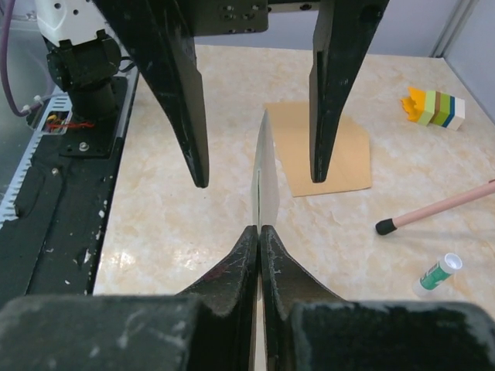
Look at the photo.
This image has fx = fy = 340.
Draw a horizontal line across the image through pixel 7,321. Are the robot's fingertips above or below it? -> Above
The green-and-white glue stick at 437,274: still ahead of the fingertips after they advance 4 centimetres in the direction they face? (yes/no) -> Yes
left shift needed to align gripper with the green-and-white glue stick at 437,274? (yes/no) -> No
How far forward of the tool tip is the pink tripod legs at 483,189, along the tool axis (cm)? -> Around 17.6 centimetres
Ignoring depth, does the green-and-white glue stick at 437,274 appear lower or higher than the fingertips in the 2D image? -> Lower
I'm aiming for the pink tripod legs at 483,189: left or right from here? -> Right
